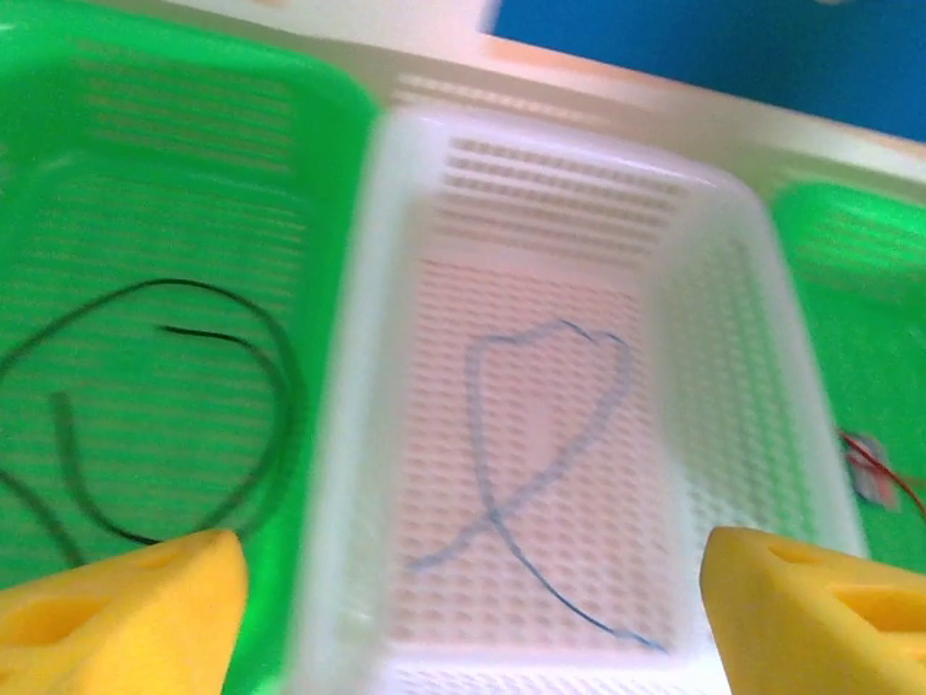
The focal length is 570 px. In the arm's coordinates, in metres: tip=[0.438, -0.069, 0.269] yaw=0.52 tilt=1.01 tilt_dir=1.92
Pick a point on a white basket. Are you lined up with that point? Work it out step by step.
White basket: pixel (724, 319)
Where the gripper would land if it went straight down: (358, 644)
Offset right in the image ≈ 0.219 m
Offset up in the image ≈ 0.190 m
Image right, in the arm's axes = (cos(yaw), sin(yaw)) = (cos(0.52), sin(0.52)) = (0.868, 0.497)
Image up, in the arm's axes = (-sin(yaw), cos(yaw)) = (-0.497, 0.868)
Move = offset right × image right + offset up × image up = 0.219 × (0.868, 0.497) + 0.190 × (-0.497, 0.868) = (0.096, 0.274) m
Goal = tip + move = (0.438, -0.069) + (0.096, 0.274) = (0.534, 0.205) m
Length of the move = √(0.096² + 0.274²) = 0.290 m
Lined up (within 0.02 m)? 0.290 ≥ 0.02, so no
